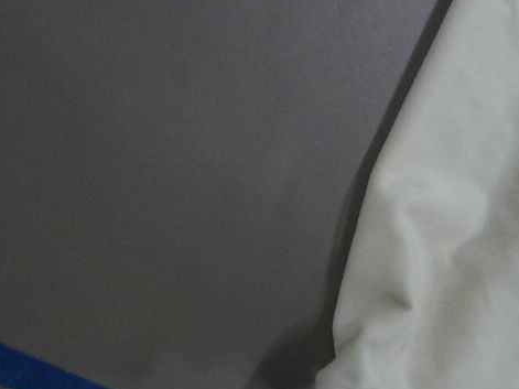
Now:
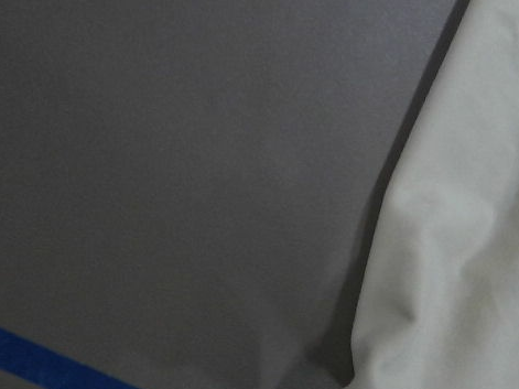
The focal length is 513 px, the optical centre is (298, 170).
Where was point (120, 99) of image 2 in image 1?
[80, 70]
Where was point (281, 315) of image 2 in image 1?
[257, 306]
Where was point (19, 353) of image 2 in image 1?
out of view
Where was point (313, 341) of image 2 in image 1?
[292, 333]
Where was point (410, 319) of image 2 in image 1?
[395, 307]
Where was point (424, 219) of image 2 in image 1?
[413, 205]
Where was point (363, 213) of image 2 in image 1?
[347, 197]
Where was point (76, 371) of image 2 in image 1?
[32, 365]
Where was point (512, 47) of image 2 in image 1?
[511, 22]
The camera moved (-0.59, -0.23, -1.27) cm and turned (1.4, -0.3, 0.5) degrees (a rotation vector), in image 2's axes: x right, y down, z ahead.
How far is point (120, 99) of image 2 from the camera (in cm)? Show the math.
Match in image 1: (80, 70)
Lens distortion: small
With the camera's turn undone = (80, 70) rotated by (-1.4, 0.3, -0.5) degrees = (83, 85)
Disparity in x = 83 - 120 = -37 px
Pixels from centre = 83 - 298 = -215 px
Depth = (focal length · move right - pixels from centre · move ahead) / disparity = (513 · (-0.59) - (-215) · (-1.27)) / (-37) = (-302.67 - 273.05) / (-37) = -575.72 / (-37) = 15.6 cm
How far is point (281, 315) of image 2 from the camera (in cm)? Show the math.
Match in image 1: (257, 306)
Lens distortion: small
With the camera's turn undone = (257, 306) rotated by (-1.4, 0.3, -0.5) degrees = (261, 320)
Disparity in x = 261 - 281 = -20 px
Pixels from centre = 261 - 298 = -37 px
Depth = (focal length · move right - pixels from centre · move ahead) / disparity = (513 · (-0.59) - (-37) · (-1.27)) / (-20) = (-302.67 - 46.99) / (-20) = -349.66 / (-20) = 17.5 cm
